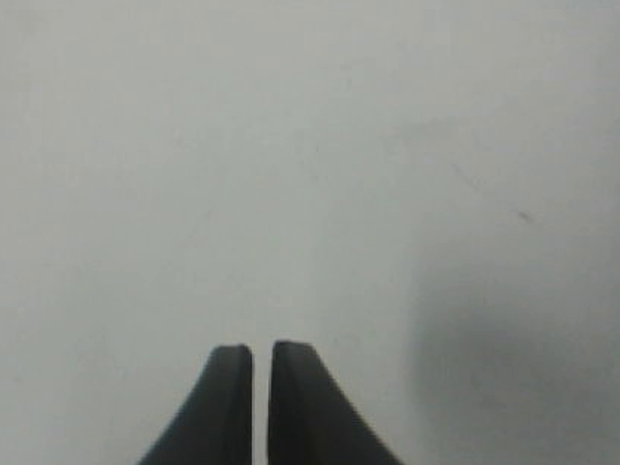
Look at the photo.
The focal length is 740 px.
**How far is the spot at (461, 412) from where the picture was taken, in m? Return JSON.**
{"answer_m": 0.186}

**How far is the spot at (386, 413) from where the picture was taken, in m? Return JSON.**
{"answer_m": 0.190}

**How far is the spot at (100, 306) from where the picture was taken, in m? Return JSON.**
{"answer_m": 0.218}

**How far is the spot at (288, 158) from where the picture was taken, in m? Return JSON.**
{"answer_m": 0.209}

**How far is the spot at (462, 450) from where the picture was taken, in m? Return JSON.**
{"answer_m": 0.184}

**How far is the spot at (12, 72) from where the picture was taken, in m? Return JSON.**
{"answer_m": 0.241}

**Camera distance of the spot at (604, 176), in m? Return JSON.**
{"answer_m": 0.185}

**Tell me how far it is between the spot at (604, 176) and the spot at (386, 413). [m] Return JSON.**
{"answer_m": 0.078}

